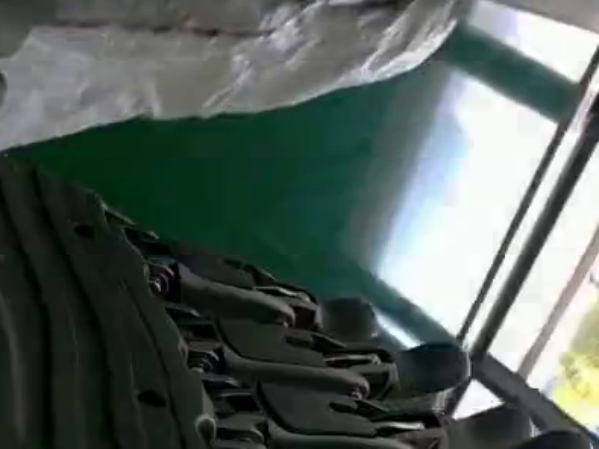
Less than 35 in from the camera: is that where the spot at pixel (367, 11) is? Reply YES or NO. YES
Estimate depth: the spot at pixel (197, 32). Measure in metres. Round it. 0.35 m
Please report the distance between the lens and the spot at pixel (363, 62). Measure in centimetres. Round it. 44 cm
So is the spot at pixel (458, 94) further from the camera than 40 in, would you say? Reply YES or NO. NO
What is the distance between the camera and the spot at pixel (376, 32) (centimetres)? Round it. 42 cm
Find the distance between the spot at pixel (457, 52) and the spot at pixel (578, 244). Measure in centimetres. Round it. 213 cm
